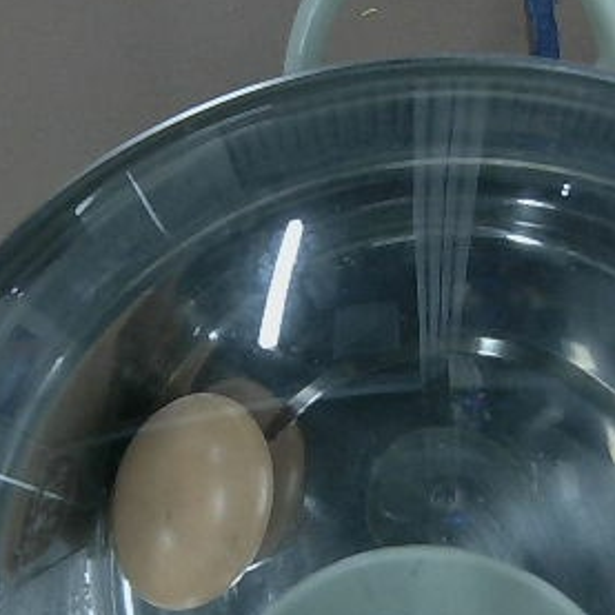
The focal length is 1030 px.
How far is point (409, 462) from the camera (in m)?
0.292
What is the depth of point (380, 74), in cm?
20.6
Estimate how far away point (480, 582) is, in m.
0.167
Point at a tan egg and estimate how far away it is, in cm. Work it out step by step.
Position in the image: (192, 500)
Endpoints: (192, 396), (192, 607)
Size in pixels = 607 - 396 = 211 px
Physical size ~ 5.7 cm
Distance from the camera = focal length * physical size / size in pixels = 1030 * 5.7 / 211 = 27.8 cm
